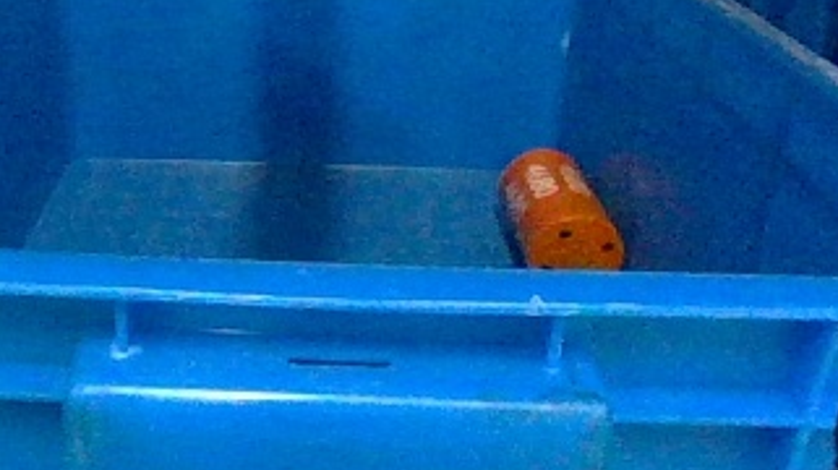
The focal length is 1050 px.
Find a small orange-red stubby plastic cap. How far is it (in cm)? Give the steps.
Position in the image: (559, 212)
Endpoints: (519, 237), (596, 199)
Size in the image = sqrt((596 - 519)^2 + (237 - 199)^2) = 86 px
Real size ≈ 4.2 cm
Distance = focal length * real size / size in the image = 1050 * 4.2 / 86 = 51.3 cm
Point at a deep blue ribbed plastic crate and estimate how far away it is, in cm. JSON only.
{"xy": [327, 298], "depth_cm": 19.3}
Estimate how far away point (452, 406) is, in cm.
19.6
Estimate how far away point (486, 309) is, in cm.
19.1
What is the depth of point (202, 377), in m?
0.201
